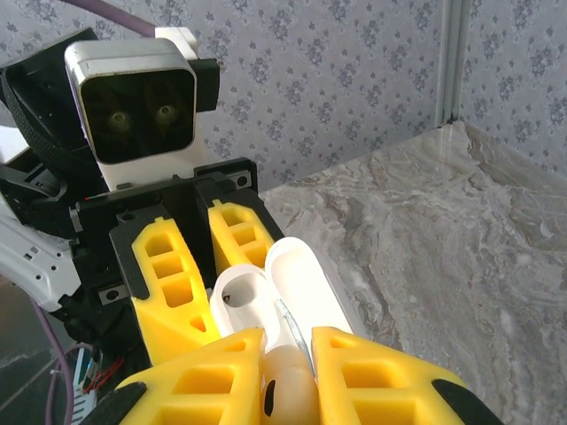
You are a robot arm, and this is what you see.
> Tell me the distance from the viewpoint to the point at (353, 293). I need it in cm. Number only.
51.5
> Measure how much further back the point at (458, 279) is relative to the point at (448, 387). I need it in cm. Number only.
43.1
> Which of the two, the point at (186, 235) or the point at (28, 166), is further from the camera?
point at (28, 166)
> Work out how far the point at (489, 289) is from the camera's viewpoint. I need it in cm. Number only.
47.0
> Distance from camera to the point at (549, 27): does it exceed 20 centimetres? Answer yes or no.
Yes
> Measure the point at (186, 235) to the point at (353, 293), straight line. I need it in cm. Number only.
38.4
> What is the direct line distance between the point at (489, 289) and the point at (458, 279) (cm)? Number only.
4.0
